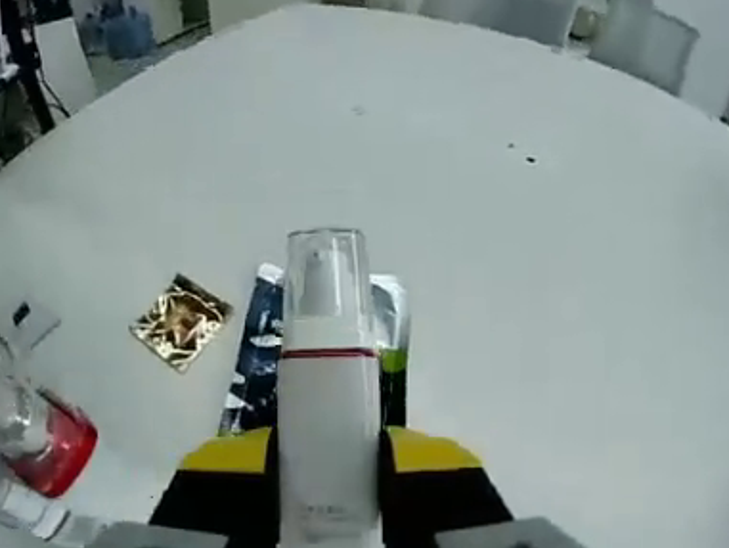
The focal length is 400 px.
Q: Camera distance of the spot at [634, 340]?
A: 28 centimeters.
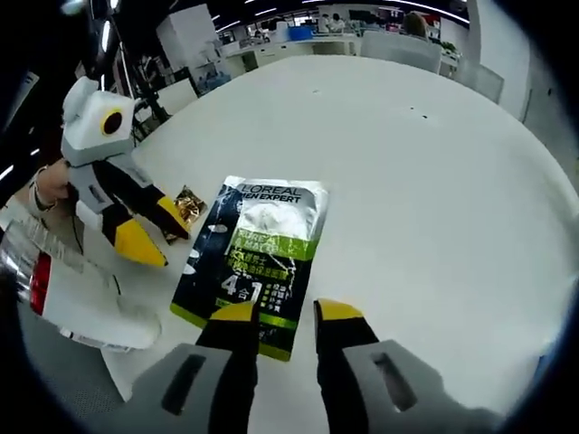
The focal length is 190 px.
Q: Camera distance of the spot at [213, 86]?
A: 271 centimeters.
